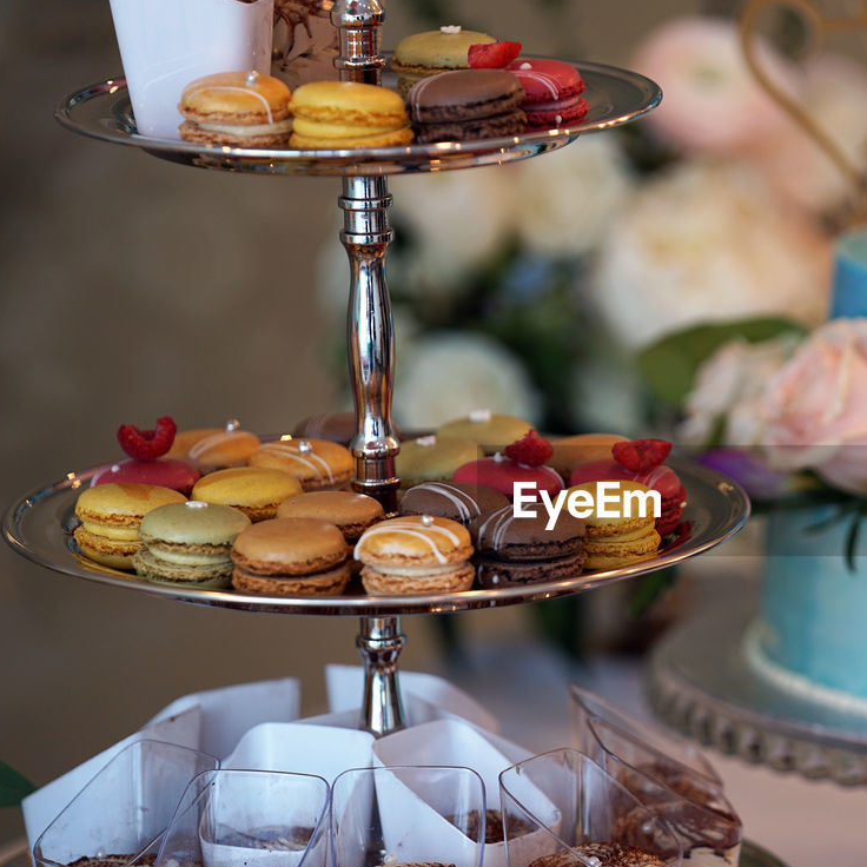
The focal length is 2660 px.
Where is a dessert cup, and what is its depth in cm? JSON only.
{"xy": [677, 814], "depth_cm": 98.3}
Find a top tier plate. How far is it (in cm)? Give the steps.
Position in the image: (389, 160)
Edges: (58, 120), (655, 106)
Size in the image = sqrt((655 - 58)^2 + (120 - 106)^2) = 597 px
Actual size: about 20.4 cm
Distance from the camera = focal length * actual size / size in the image = 2660 * 20.4 / 597 = 90.9 cm
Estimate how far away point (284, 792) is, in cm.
93.2
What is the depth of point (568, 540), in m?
0.920
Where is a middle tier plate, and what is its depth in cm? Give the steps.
Position in the image: (57, 553)
Edges: (20, 553), (739, 529)
Size in the image = sqrt((739 - 20)^2 + (553 - 529)^2) = 719 px
Actual size: about 25.8 cm
Distance from the camera = focal length * actual size / size in the image = 2660 * 25.8 / 719 = 95.4 cm
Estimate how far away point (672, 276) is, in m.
1.522
